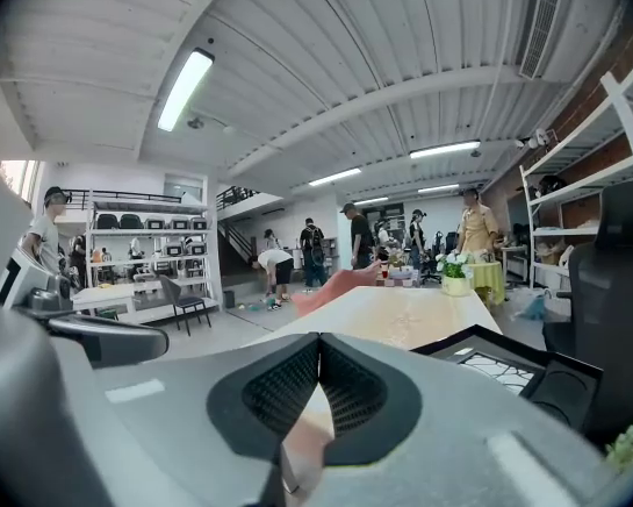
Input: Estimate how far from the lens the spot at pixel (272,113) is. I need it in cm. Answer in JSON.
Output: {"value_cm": 200.2}
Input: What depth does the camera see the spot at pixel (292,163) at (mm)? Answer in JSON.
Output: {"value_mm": 3580}
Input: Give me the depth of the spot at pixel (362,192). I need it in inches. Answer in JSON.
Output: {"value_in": 214.1}
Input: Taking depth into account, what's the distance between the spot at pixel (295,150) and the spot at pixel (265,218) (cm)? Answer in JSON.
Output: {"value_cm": 301.0}
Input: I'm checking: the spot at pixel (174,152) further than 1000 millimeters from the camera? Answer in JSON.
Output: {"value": true}
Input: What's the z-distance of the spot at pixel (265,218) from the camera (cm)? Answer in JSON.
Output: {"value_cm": 565.5}
